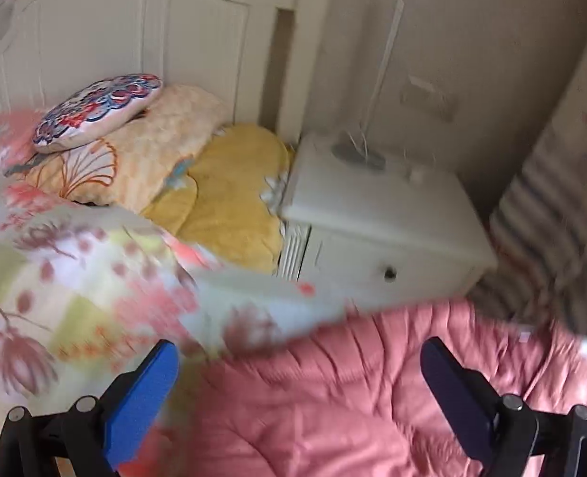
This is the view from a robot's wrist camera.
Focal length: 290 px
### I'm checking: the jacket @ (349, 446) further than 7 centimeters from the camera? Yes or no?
Yes.

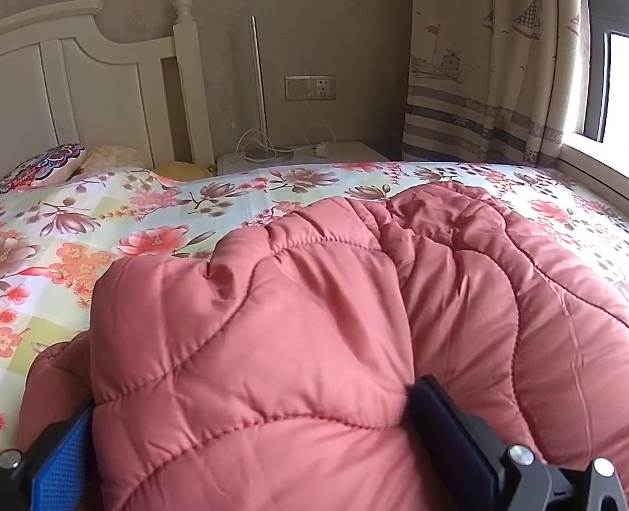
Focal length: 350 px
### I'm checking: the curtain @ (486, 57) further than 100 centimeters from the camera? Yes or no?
No.

